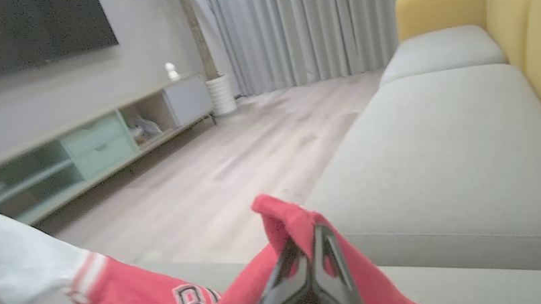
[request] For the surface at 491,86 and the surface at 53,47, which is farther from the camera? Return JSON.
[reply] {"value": "surface at 53,47"}
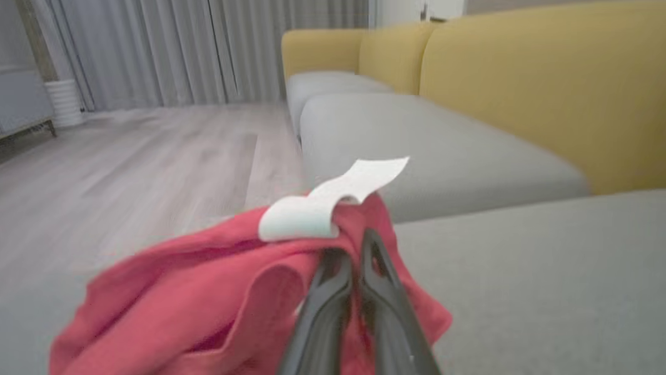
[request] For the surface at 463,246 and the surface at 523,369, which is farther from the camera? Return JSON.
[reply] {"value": "surface at 463,246"}
